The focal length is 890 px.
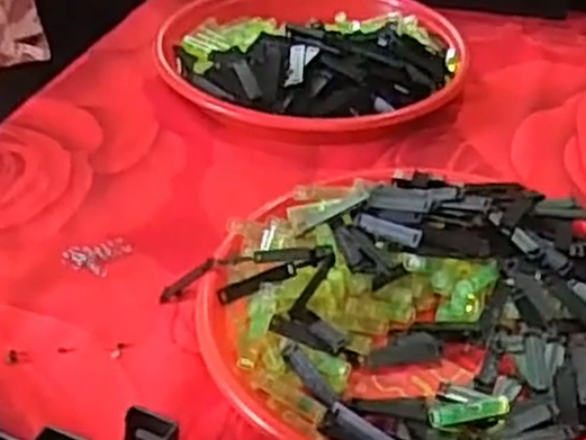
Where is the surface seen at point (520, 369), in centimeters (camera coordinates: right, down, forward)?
(12.5, 8.2, 48.1)

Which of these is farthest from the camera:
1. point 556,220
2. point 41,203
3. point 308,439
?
point 41,203

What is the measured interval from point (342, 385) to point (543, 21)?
1.679ft

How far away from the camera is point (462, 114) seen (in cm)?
70.5

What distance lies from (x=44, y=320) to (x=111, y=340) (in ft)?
0.15

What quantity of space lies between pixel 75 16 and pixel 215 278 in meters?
0.53

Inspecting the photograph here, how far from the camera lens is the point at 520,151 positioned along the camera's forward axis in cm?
66.6

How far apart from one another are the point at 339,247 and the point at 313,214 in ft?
0.12

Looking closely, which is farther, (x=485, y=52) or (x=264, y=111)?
(x=485, y=52)

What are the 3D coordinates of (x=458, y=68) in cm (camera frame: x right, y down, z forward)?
(13.2, -12.1, 70.5)

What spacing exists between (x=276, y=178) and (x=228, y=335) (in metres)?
0.18

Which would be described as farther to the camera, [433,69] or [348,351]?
[433,69]

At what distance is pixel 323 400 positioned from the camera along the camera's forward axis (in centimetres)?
46.5

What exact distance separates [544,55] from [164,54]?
1.102ft

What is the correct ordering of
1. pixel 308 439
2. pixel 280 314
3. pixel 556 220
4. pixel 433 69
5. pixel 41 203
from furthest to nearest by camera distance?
pixel 433 69, pixel 41 203, pixel 556 220, pixel 280 314, pixel 308 439

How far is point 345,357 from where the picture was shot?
0.49 metres

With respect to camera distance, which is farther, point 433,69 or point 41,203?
point 433,69

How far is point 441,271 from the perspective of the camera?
521 millimetres

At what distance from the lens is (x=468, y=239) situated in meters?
0.53

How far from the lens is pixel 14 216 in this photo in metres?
0.60

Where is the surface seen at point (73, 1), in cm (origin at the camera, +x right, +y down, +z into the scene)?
(-22.2, -22.3, 94.1)

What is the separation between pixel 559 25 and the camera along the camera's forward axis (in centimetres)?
83.8

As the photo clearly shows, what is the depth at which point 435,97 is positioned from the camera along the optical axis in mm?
685
